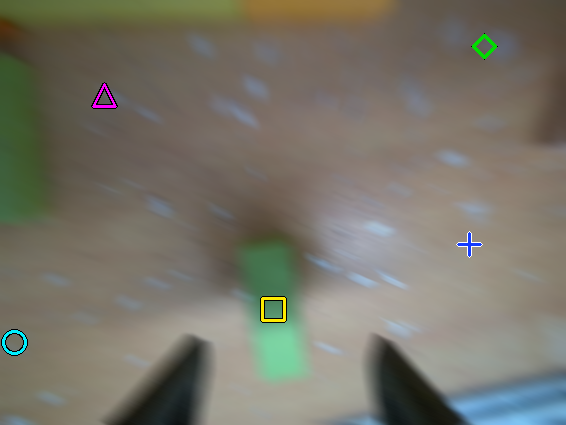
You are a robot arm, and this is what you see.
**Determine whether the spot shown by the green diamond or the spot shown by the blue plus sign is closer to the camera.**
spot shown by the green diamond

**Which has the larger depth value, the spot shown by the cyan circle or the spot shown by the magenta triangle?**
spot shown by the cyan circle

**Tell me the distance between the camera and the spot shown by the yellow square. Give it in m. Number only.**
0.117

